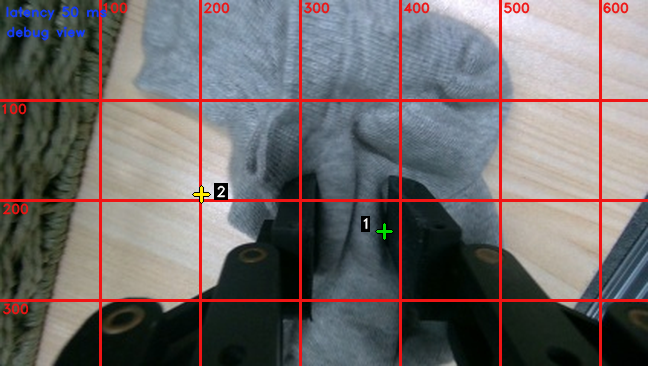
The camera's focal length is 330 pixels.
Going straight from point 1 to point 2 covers 6.7 cm.
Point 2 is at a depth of 12.0 cm.
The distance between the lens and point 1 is 9.8 cm.
